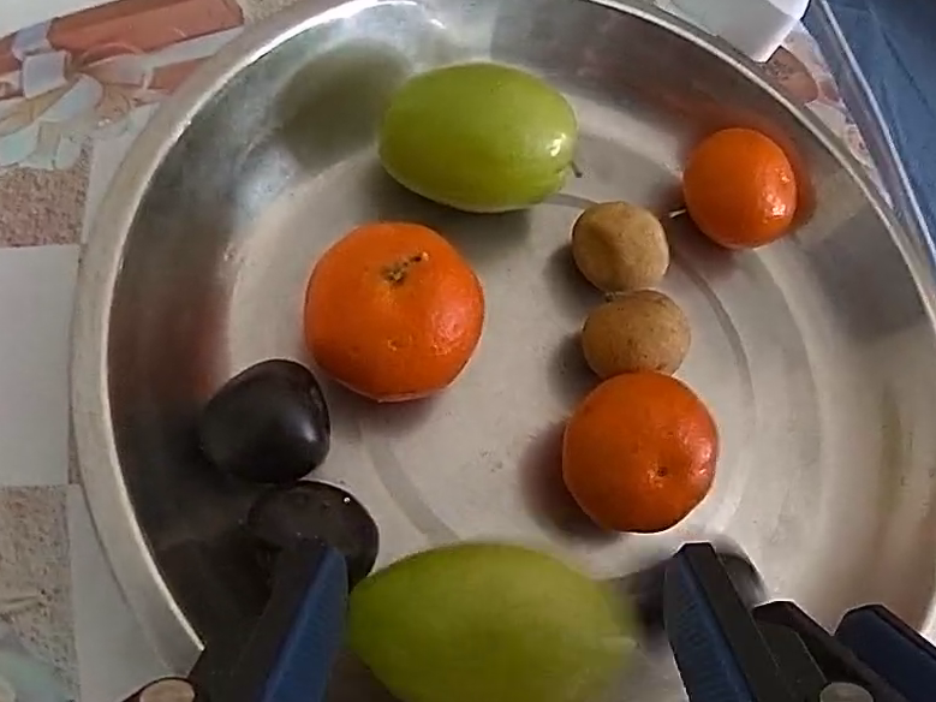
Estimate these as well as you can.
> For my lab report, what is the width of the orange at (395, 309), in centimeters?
3.9cm
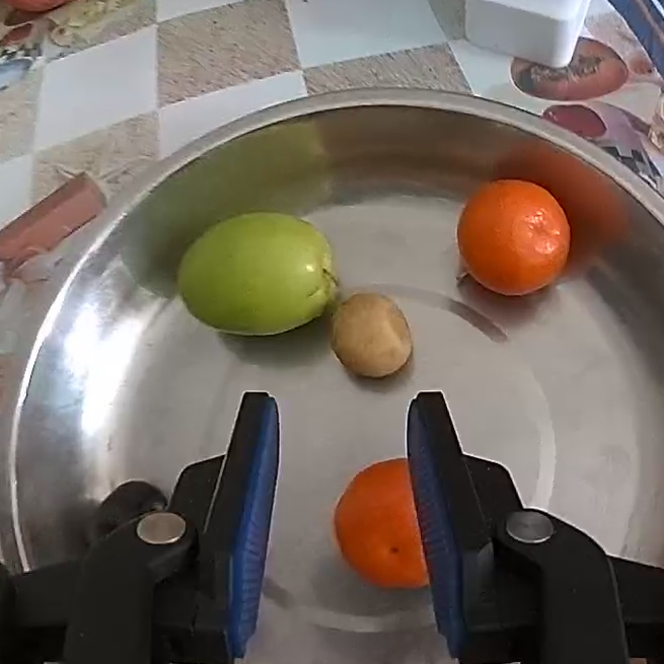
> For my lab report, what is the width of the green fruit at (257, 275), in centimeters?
5.0cm
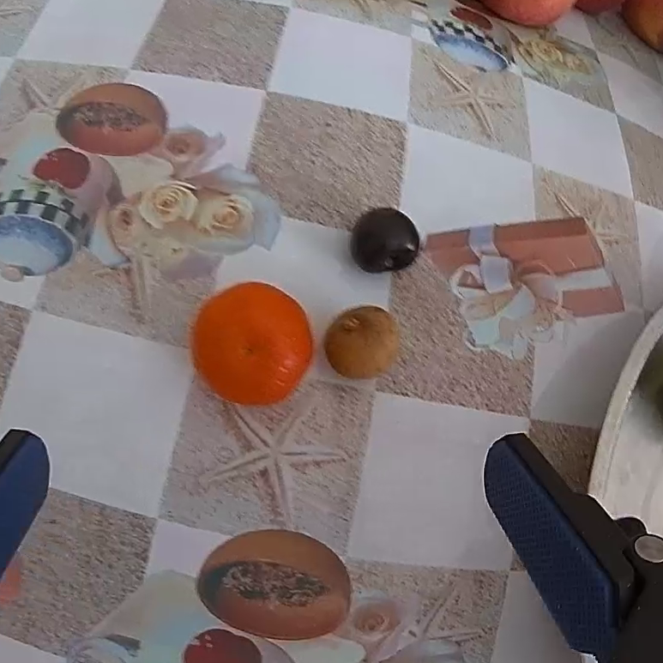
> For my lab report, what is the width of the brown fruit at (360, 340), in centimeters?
2.5cm
